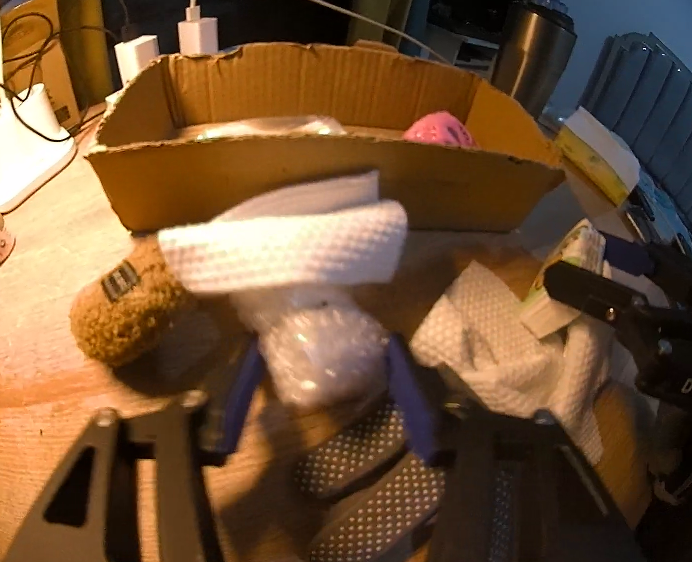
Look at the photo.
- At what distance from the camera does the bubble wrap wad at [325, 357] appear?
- 9.9 cm.
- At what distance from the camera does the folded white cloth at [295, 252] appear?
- 10.6 cm.
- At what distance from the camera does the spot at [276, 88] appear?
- 19.2 cm.
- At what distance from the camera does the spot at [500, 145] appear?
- 19.8 cm.
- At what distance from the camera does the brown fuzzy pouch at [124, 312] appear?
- 9.3 cm.
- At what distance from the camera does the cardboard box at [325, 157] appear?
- 11.7 cm.
